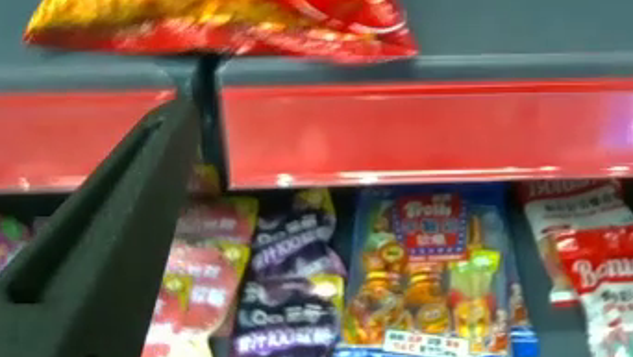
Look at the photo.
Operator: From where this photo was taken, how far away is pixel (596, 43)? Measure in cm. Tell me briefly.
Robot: From where the picture was taken, pixel (596, 43) is about 22.3 centimeters away.
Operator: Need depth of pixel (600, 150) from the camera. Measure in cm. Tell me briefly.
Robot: In this image, the depth of pixel (600, 150) is roughly 21.9 centimeters.
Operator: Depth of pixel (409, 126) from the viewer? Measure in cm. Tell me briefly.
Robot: Pixel (409, 126) has a depth from the camera of 22.5 centimeters.
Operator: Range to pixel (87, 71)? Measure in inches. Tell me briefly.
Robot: The z-distance from the camera to pixel (87, 71) is 9.6 inches.
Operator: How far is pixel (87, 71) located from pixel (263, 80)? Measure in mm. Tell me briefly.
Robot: Pixel (87, 71) and pixel (263, 80) are 69 millimeters apart.
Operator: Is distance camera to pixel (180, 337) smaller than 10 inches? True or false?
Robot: False.
